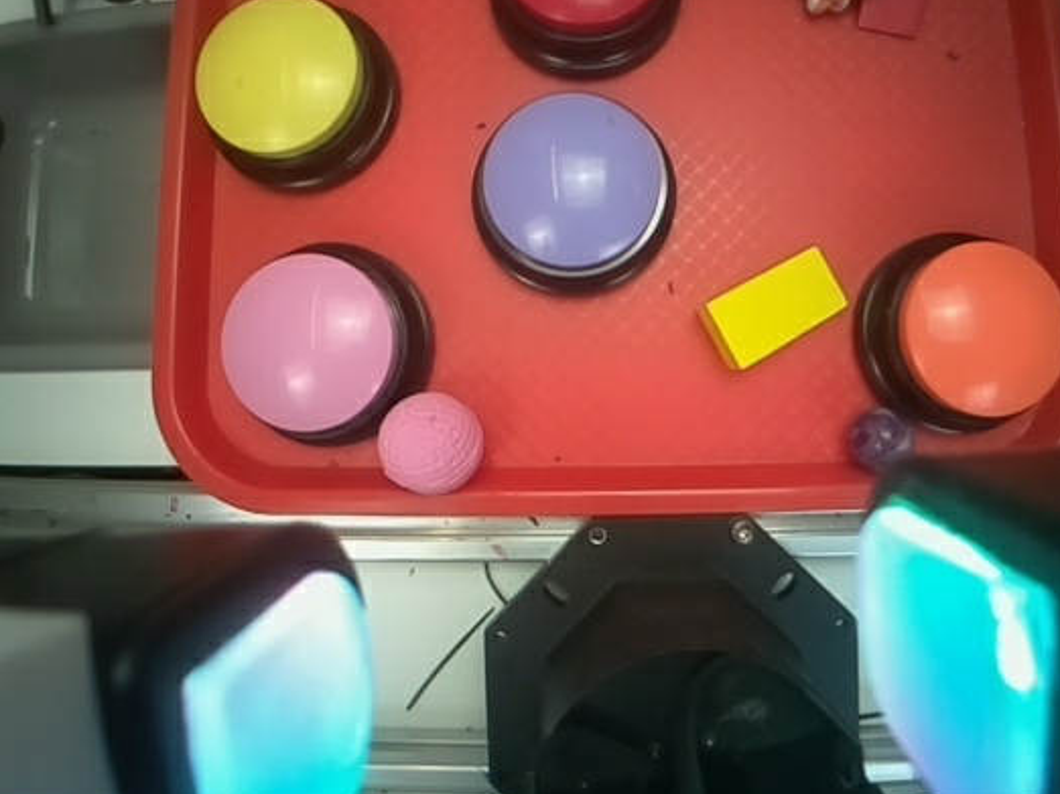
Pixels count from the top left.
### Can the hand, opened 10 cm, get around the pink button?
Yes

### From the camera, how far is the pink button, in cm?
Around 25.1 cm

